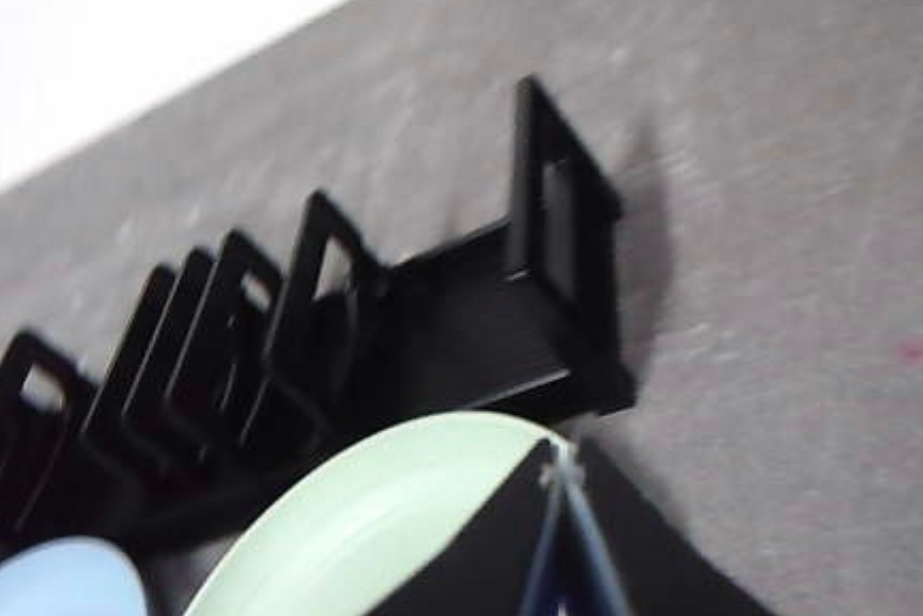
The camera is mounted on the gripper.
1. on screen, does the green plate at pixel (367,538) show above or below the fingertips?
Below.
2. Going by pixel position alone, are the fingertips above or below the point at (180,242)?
Below.
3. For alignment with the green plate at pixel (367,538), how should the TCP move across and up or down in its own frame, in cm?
Left 7.7 cm / down 16.0 cm.
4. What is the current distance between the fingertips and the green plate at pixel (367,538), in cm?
26.7 cm.
